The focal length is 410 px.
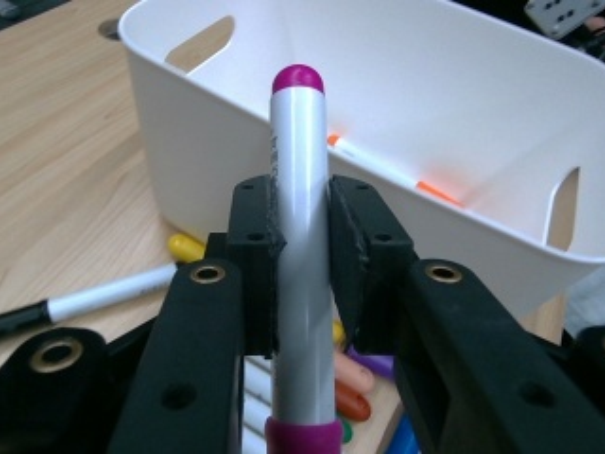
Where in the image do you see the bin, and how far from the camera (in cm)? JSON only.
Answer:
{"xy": [483, 86], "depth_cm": 29.4}

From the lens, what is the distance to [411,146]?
1.139ft

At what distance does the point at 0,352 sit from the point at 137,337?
0.749 ft

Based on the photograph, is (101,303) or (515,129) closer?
(101,303)

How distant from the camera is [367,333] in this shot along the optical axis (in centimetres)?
8.8

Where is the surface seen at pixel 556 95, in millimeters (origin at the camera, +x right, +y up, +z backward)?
(163, 85, -274)

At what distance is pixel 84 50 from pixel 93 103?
0.091 metres

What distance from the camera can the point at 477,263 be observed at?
17.4cm

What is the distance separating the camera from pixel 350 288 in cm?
9.1

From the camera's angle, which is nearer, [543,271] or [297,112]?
[297,112]

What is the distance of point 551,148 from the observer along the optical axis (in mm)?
284

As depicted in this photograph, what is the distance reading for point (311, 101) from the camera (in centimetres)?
11.9

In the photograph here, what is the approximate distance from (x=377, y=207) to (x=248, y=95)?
28.3 centimetres

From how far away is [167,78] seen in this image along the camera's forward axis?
185mm

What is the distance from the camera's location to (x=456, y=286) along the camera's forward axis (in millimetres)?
75

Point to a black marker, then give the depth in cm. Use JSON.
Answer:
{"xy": [67, 309], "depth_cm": 24.3}

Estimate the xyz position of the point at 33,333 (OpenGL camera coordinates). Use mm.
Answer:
(-167, -66, -242)

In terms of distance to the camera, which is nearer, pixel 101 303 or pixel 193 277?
pixel 193 277

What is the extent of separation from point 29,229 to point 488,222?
29.7cm
